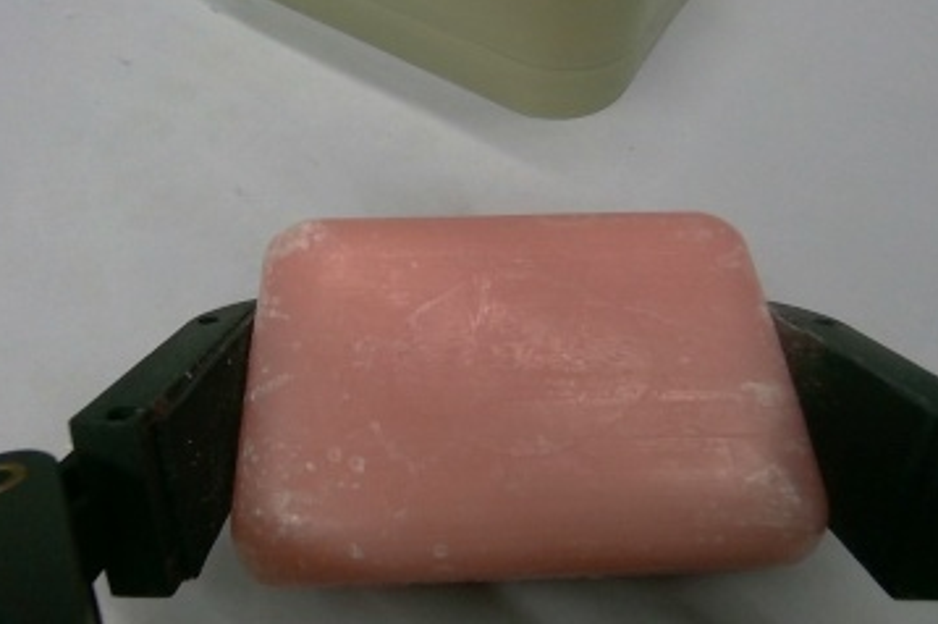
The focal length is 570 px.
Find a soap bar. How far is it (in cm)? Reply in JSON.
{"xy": [522, 418], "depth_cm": 7.0}
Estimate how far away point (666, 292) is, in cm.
7.9
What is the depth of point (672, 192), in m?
0.125
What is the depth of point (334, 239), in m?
0.084
